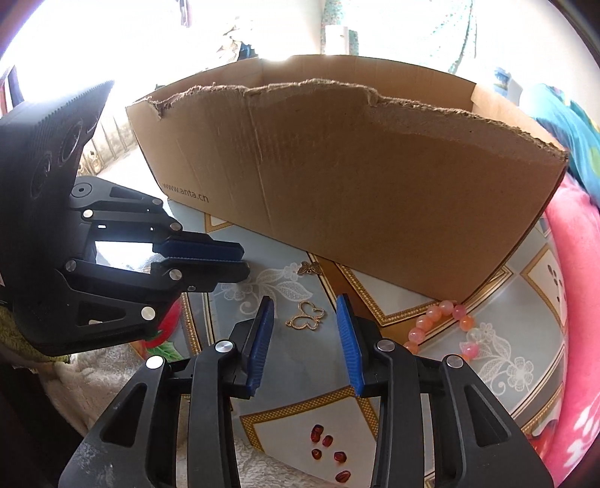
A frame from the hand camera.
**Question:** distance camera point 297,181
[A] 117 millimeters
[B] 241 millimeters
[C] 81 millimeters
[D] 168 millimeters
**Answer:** A

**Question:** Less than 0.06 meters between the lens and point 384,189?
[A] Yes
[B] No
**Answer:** B

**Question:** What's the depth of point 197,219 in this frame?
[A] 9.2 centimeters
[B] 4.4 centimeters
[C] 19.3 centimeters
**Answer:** C

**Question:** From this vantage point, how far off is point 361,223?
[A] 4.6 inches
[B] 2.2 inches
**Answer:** A

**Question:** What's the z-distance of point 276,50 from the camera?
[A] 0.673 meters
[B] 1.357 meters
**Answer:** B

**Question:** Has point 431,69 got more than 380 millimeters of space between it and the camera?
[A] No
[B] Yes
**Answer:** A

